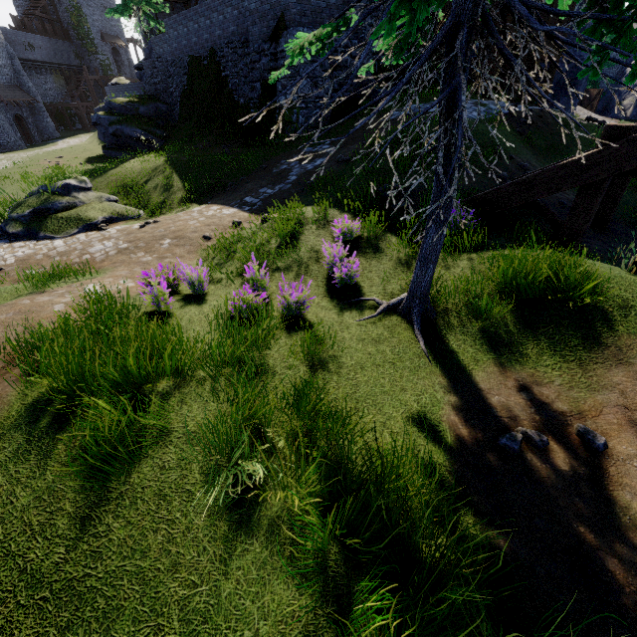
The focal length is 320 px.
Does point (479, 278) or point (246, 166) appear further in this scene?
point (246, 166)

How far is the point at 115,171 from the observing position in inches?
648

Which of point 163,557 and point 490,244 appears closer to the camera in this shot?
point 163,557

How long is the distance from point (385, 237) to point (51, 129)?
160 feet

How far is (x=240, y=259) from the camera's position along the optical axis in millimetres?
7027

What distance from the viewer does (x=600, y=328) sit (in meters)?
3.99

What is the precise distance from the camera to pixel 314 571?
2.21 m

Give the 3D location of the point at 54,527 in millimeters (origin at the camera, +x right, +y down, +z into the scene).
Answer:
(-2009, 1586, 2422)

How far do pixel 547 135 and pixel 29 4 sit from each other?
65005 millimetres

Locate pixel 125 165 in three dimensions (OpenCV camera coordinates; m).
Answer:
(-10.24, -8.12, 16.94)

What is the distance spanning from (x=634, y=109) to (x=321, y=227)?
162 feet

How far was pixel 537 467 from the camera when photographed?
9.90 feet

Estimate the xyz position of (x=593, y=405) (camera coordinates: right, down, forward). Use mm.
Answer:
(3024, 957, 3500)

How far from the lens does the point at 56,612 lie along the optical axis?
2.10m

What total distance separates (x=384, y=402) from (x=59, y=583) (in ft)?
10.2

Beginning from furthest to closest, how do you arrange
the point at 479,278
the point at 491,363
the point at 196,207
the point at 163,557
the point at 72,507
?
the point at 196,207 → the point at 479,278 → the point at 491,363 → the point at 72,507 → the point at 163,557

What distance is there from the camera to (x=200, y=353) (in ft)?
12.5

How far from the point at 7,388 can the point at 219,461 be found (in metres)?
2.79

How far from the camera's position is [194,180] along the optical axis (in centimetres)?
1349

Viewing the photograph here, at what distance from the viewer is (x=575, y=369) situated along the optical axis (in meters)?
3.83

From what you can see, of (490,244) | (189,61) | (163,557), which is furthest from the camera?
(189,61)

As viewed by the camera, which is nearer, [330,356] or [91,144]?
[330,356]

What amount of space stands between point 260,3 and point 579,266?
18.1m
